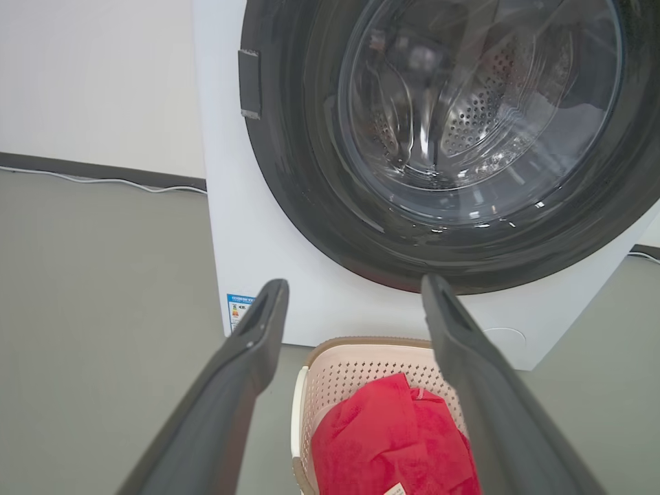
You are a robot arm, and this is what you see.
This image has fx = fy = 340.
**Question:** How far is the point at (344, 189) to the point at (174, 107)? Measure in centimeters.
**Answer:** 90.5

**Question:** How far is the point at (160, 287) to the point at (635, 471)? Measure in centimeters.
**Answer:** 105.1

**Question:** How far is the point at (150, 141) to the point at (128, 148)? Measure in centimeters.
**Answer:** 8.8

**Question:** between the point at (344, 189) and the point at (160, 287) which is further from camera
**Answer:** point at (160, 287)

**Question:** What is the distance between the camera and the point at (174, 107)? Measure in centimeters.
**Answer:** 111.9

